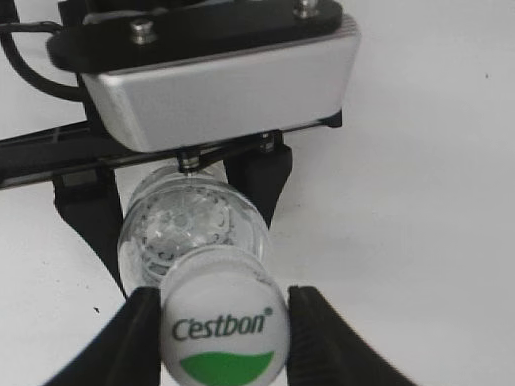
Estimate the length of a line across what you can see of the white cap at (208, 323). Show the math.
Physical size ≈ 2.9 cm
Endpoints: (160, 324), (288, 322)
Size in pixels = √((288 − 160)² + (324 − 322)²) = 128 px
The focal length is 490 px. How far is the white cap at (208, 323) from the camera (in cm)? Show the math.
Distance from the camera = focal length × physical size ÷ size in pixels = 490 × 2.9 ÷ 128 = 11.1 cm
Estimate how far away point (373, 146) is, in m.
0.298
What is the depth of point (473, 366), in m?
0.330
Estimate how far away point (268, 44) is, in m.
0.125
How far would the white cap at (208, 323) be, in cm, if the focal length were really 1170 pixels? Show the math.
Distance from the camera = focal length × physical size ÷ size in pixels = 1170 × 2.9 ÷ 128 = 26.5 cm
